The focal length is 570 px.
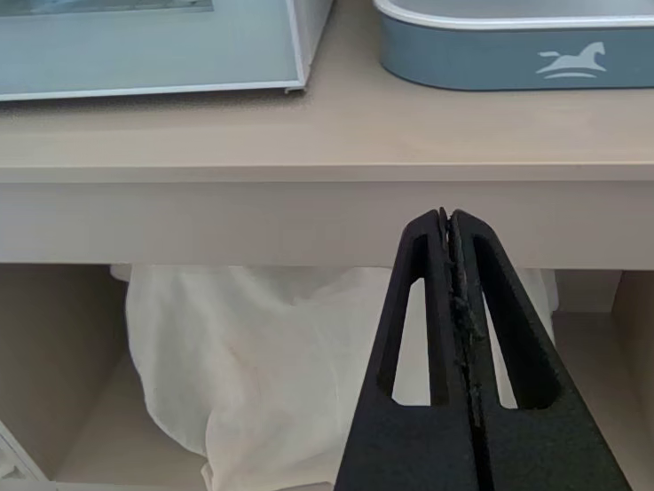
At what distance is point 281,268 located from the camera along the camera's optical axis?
0.641 m

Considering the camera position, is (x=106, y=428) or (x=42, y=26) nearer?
(x=42, y=26)

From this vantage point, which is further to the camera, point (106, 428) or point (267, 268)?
point (106, 428)

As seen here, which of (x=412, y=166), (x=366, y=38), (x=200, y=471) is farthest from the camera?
(x=200, y=471)

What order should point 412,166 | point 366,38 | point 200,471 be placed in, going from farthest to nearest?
point 200,471, point 366,38, point 412,166

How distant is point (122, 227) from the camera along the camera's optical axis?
48.7cm

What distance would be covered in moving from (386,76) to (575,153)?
0.204m

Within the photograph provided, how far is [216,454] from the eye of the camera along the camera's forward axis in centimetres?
76.1

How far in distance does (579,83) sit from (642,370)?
0.483 m

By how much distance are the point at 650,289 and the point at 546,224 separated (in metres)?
0.416

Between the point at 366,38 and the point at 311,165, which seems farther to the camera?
the point at 366,38

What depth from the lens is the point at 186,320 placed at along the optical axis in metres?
0.700

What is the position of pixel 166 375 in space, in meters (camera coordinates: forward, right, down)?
(0.746, -0.201, 0.163)

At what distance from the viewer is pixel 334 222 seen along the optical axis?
455 mm

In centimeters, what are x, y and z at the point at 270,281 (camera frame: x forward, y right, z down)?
(65.1, -6.3, 4.0)

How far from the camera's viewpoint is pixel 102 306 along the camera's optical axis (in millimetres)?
927

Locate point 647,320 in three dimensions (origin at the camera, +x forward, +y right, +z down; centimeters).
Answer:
(74.2, 44.2, 10.3)

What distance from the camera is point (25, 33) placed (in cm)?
49.9

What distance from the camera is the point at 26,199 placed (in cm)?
48.3

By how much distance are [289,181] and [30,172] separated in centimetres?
19.8

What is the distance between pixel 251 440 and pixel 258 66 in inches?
18.75

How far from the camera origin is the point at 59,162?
18.20 inches

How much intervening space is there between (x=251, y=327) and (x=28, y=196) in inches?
11.29
